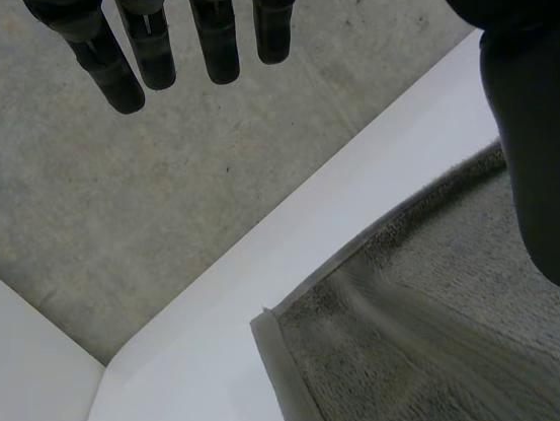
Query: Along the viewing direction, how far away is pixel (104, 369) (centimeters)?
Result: It's 61.0 centimeters away.
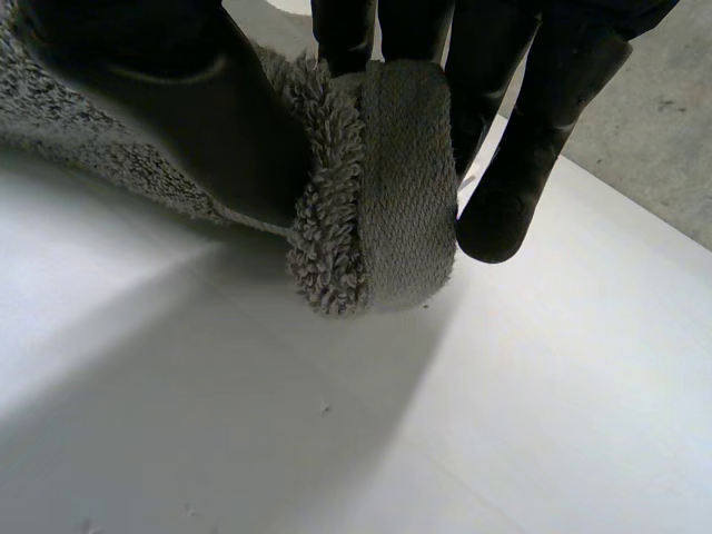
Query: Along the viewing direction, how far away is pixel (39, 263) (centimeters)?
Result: It's 12.0 centimeters away.
